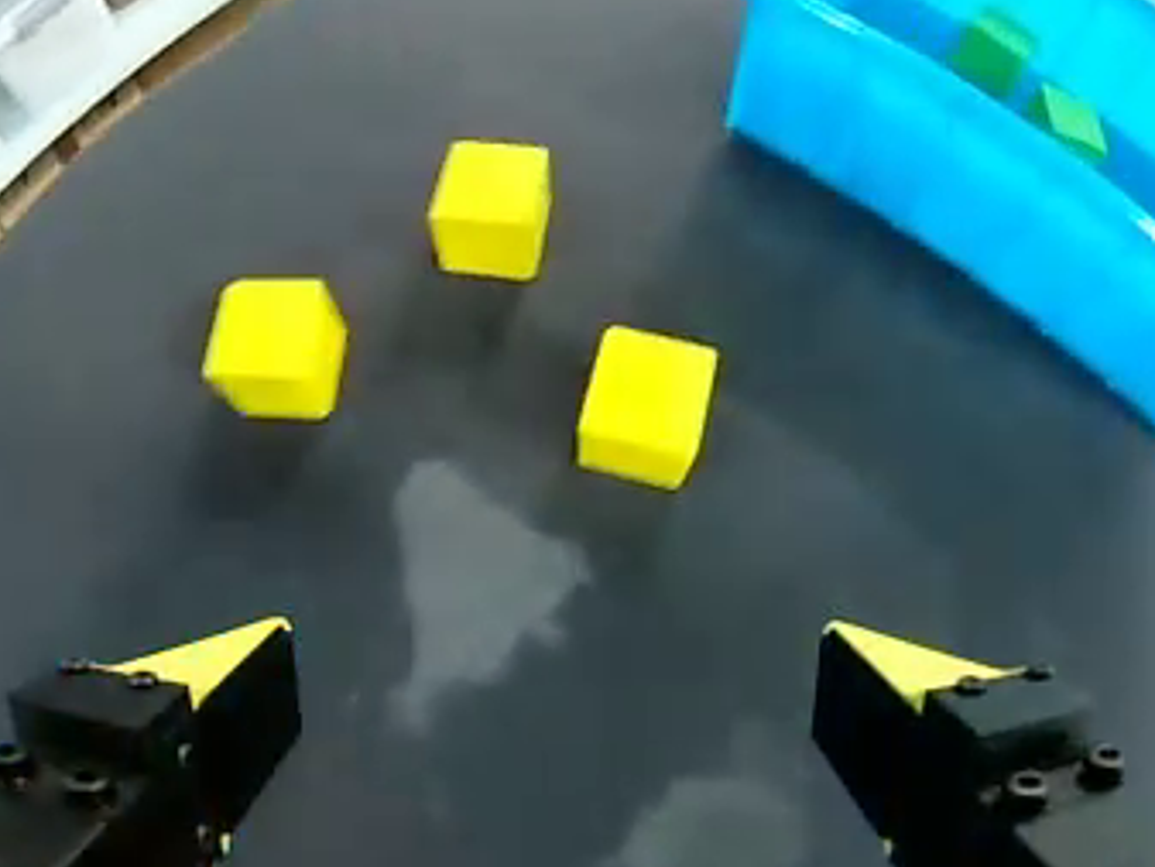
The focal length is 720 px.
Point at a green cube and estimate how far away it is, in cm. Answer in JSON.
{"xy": [988, 56], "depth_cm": 24.9}
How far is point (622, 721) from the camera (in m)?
0.172
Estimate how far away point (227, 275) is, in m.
0.232
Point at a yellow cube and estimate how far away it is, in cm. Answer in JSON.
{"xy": [646, 406], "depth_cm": 17.9}
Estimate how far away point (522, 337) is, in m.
0.221
